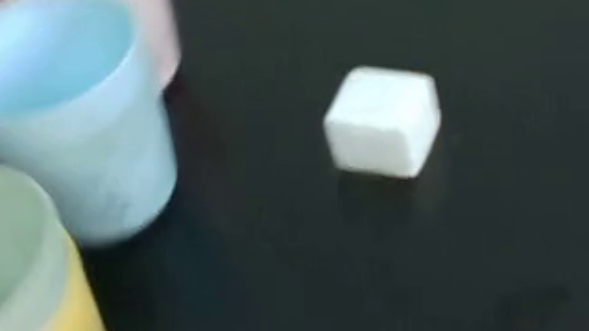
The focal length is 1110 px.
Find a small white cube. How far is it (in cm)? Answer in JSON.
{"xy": [384, 110], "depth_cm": 43.6}
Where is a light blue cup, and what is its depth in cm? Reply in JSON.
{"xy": [48, 82], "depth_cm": 44.1}
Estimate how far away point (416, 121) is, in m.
0.434
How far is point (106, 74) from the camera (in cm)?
43.7
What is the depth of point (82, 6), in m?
0.435
